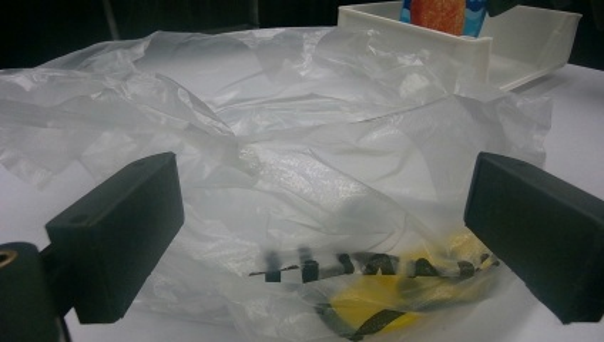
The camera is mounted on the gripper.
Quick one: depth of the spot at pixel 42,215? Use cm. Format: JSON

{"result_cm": 19.2}

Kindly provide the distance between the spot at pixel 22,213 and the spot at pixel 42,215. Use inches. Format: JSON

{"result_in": 0.5}

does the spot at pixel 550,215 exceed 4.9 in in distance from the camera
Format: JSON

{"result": false}

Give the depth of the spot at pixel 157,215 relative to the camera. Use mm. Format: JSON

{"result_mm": 72}

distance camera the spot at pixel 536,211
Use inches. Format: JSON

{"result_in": 2.7}

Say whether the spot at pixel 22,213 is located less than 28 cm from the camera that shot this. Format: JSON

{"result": true}

